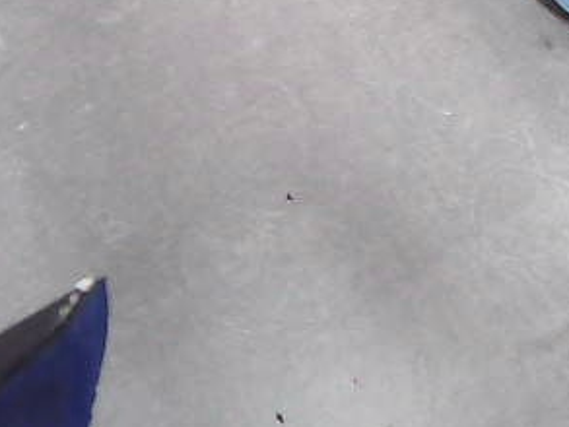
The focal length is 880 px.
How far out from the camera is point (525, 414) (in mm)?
468

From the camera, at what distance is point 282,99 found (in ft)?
1.775

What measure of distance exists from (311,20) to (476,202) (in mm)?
161

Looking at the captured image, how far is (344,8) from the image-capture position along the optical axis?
0.563 m

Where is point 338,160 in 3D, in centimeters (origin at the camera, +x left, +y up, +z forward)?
(-3.2, 3.2, 52.4)

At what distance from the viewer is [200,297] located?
50.0cm

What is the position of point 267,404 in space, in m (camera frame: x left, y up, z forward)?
(0.009, -0.100, 0.478)

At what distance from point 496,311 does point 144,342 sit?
19.2 cm

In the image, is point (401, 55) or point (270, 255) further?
point (401, 55)

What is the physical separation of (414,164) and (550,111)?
0.300 ft

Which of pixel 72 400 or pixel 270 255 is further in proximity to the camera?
pixel 270 255

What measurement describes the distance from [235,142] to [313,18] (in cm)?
10.0

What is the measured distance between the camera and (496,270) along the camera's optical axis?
1.623 feet

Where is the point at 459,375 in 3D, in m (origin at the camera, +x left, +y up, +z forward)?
(-0.094, -0.086, 0.476)

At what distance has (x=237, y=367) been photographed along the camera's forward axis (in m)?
0.485

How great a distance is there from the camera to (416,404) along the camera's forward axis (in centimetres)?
47.3

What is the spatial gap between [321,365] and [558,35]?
0.840ft

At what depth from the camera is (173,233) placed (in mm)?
513

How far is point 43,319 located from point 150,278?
0.389 metres

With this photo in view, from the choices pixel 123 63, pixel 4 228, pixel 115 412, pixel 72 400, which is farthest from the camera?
pixel 123 63

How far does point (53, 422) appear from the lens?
0.115 m

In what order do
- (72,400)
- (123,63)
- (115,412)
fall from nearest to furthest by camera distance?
1. (72,400)
2. (115,412)
3. (123,63)

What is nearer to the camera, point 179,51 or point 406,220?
point 406,220
